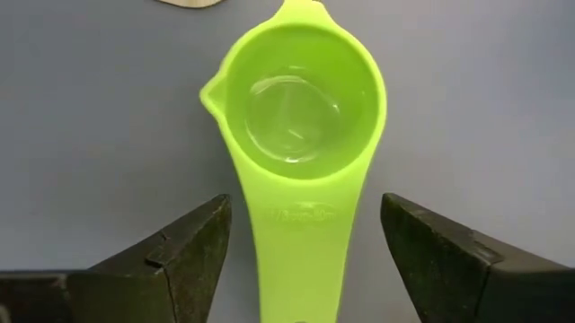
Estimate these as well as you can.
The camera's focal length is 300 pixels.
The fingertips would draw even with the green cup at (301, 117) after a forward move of 1.2 in.
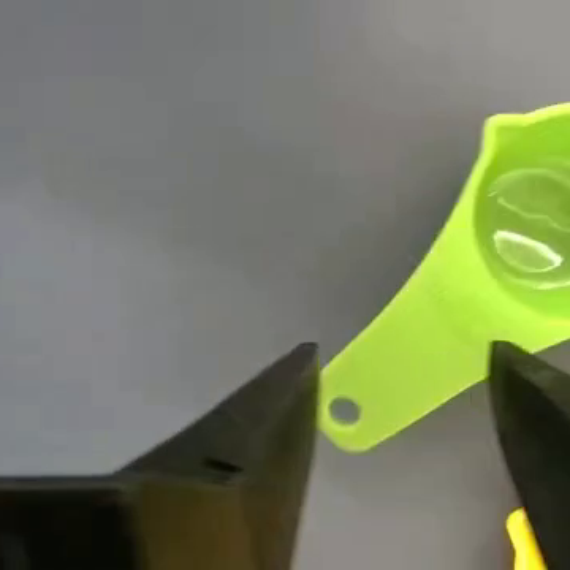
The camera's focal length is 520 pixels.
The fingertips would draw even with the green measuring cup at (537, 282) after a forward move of 2.8 in.
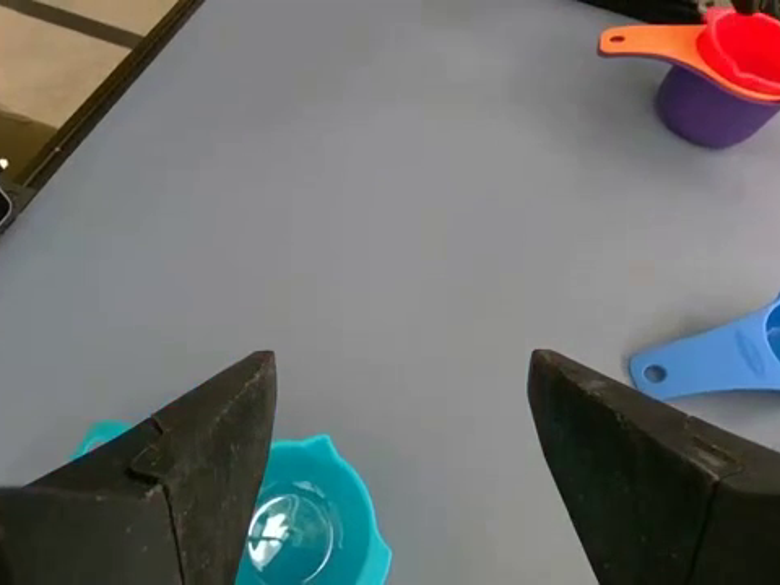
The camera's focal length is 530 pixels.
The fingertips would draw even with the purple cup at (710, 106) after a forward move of 12.3 in.
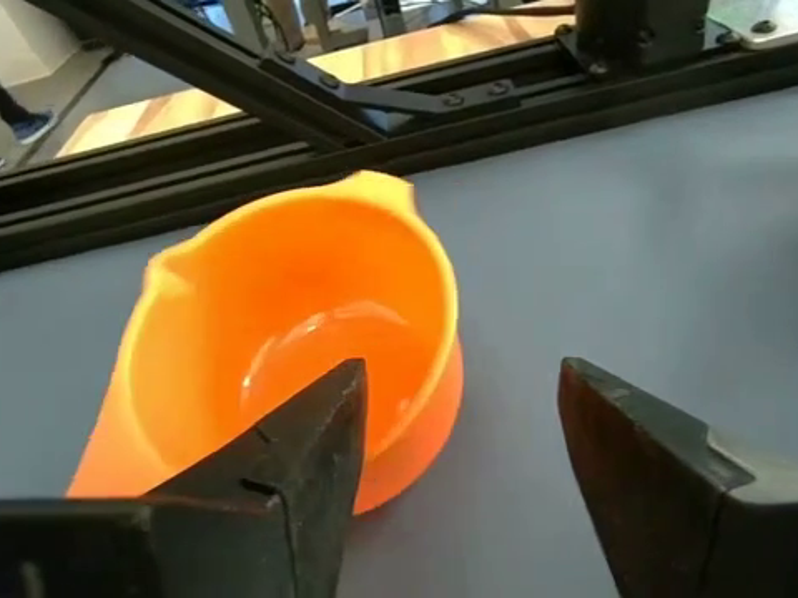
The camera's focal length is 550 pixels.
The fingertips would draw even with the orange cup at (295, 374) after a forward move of 1.8 in.
